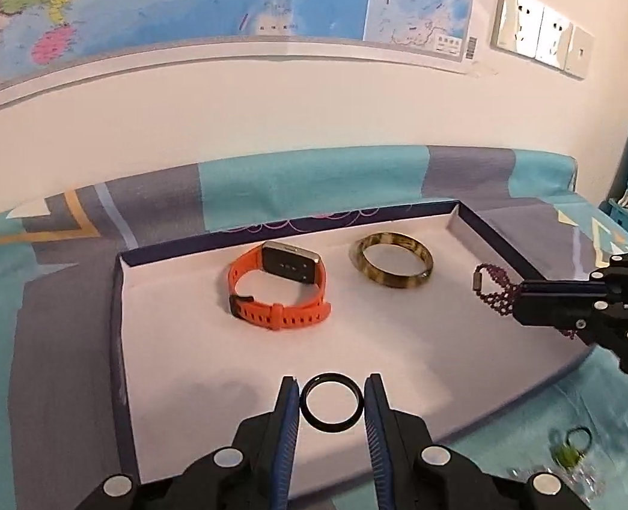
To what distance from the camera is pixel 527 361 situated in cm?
22.0

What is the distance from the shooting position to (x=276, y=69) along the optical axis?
0.302m

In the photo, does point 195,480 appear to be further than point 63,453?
No

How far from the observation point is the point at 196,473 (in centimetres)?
6.9

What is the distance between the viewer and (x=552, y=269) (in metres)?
0.308

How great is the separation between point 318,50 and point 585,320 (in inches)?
11.82

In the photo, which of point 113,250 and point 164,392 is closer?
point 164,392

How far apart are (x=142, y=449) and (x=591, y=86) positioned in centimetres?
76.5

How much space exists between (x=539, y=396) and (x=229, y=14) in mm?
370

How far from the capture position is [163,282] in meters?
0.251

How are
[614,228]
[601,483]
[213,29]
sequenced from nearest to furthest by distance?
[601,483], [213,29], [614,228]

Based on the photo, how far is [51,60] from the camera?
210 mm

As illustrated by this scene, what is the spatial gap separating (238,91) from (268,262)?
0.159 m

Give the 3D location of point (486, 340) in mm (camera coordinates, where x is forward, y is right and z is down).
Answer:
(233, 120, 58)

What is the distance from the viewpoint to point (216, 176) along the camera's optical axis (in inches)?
12.42

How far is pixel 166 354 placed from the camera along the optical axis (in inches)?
8.03

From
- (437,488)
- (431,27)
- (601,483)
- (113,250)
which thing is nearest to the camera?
(437,488)

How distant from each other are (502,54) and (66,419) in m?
0.554

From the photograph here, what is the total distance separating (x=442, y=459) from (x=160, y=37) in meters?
0.322

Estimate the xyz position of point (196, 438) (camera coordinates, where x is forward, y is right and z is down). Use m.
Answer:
(0.164, -0.061, 0.091)

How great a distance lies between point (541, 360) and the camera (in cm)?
22.1

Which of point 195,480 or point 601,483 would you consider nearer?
point 195,480

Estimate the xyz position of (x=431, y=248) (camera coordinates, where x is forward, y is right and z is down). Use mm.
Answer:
(312, 103, -6)
